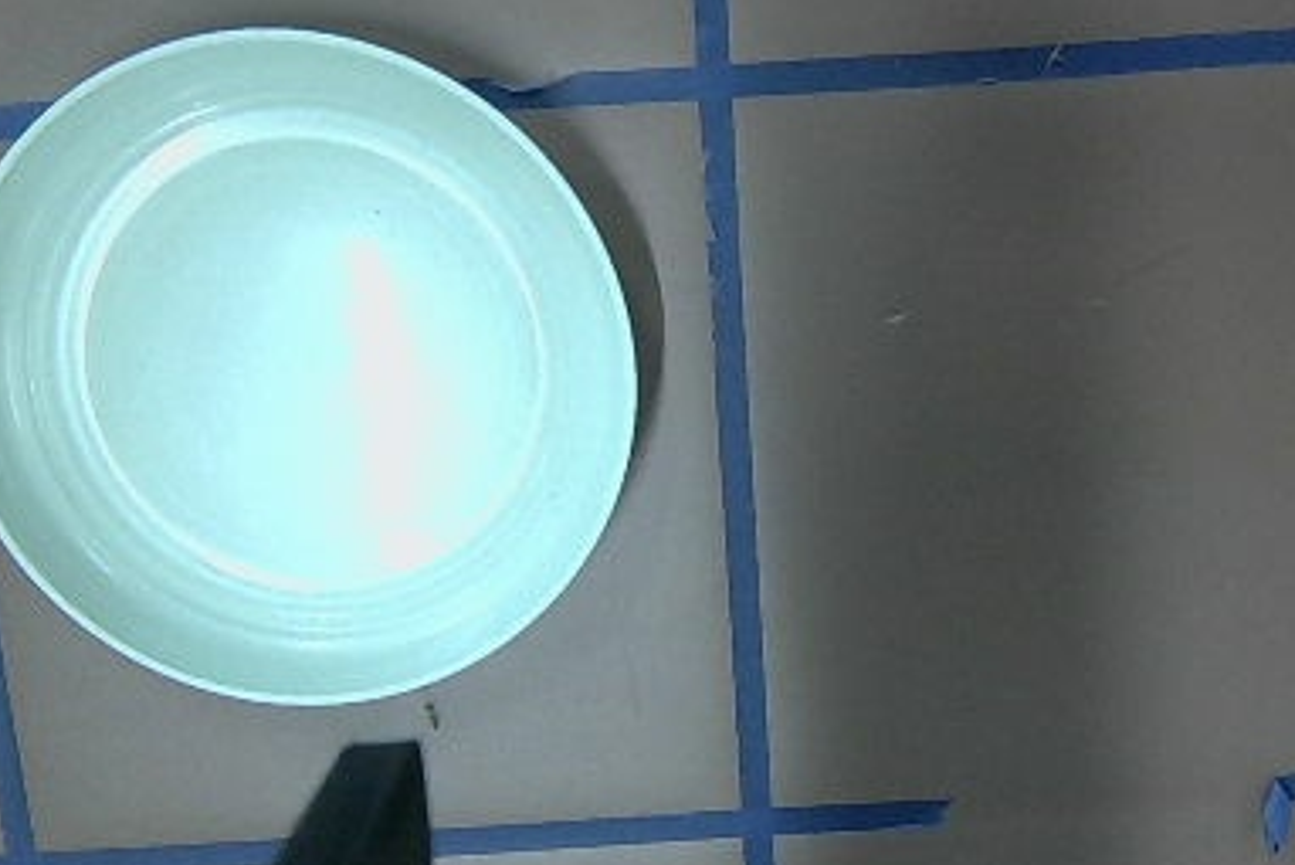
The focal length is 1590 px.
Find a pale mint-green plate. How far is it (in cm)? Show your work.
Location: (296, 385)
Opposite edges: (142, 662), (436, 73)
Size in pixels = √((436 − 142)² + (662 − 73)²) = 658 px
Physical size ≈ 19.9 cm
Depth = focal length × physical size ÷ size in pixels = 1590 × 19.9 ÷ 658 = 48.1 cm
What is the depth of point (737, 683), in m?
0.504
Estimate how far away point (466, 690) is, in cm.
50.3
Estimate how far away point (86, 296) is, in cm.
46.6
